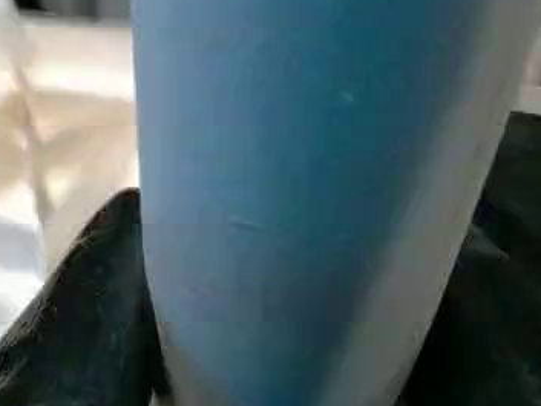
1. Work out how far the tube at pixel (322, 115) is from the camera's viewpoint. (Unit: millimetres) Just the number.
56
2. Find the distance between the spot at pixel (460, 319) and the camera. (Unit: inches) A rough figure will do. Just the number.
3
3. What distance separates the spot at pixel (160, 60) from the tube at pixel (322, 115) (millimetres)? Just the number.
18
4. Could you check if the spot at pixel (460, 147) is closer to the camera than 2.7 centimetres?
no
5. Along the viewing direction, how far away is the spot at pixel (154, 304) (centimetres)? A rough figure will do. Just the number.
8
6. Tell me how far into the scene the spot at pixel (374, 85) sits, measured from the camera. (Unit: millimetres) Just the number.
55
